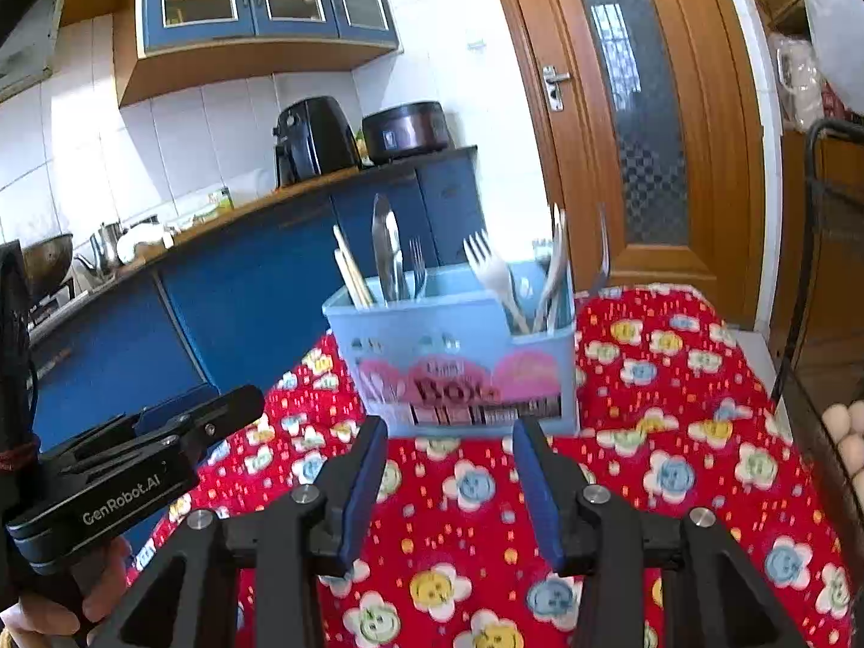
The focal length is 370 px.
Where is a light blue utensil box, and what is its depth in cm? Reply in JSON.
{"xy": [438, 363], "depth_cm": 26.6}
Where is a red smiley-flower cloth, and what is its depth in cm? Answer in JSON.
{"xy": [448, 601], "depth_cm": 18.1}
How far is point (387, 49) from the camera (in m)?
1.201
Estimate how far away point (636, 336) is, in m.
0.380
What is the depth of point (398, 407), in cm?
30.6
